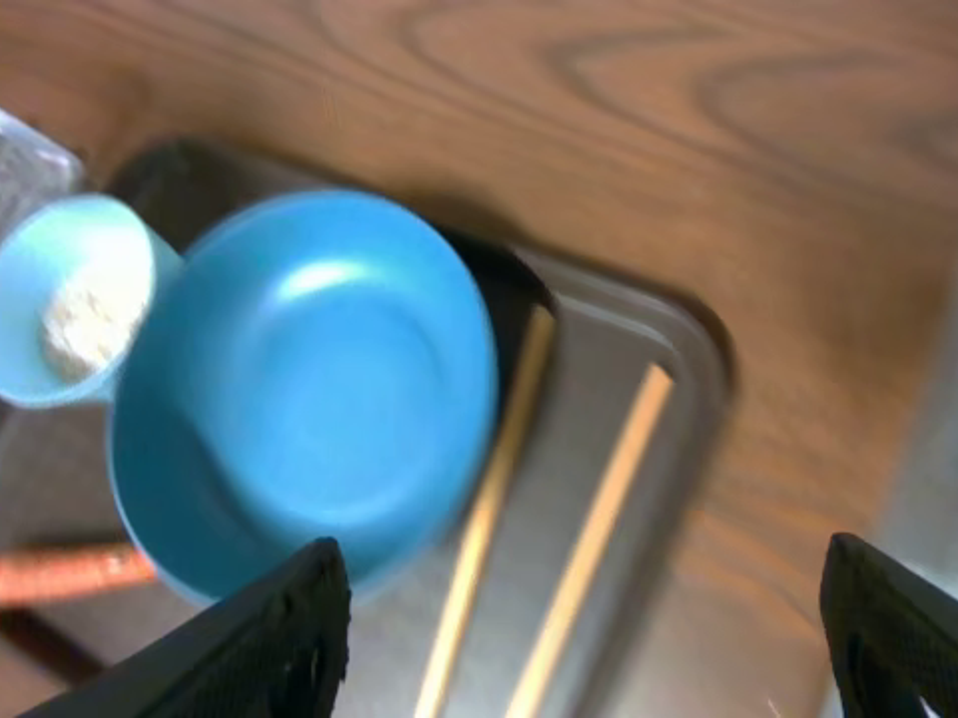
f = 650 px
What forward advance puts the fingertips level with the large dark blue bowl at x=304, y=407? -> That'd be 9.4 in.
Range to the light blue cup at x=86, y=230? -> That's 14.8 in.
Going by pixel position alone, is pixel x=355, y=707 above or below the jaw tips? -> Pixel x=355, y=707 appears below the jaw tips in the camera image.
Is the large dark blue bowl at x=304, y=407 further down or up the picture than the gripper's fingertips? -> In the picture, the large dark blue bowl at x=304, y=407 appears further up.
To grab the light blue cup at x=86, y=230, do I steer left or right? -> Left for the light blue cup at x=86, y=230.
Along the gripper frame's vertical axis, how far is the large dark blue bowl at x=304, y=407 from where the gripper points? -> Move the gripper 4.0 in down.
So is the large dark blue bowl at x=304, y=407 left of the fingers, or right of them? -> Easy: left.
